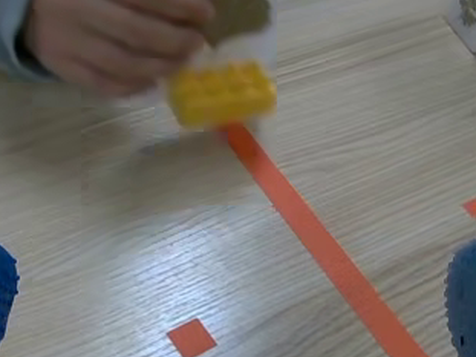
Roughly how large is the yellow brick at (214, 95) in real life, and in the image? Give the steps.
True size ≈ 6.9 cm
Edge pixels: (169, 102), (274, 88)
Size in pixels = √((274 - 169)² + (102 - 88)²) = 106 px
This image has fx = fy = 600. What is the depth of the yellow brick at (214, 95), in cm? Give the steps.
Distance = focal length × true size / size in pixels = 600 × 6.9 / 106 = 39.1 cm
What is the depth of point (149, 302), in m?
0.34
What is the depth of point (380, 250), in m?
0.37
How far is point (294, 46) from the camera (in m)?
0.47
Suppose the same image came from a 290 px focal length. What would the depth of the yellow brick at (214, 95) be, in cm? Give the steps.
Distance = focal length × true size / size in pixels = 290 × 6.9 / 106 = 18.9 cm
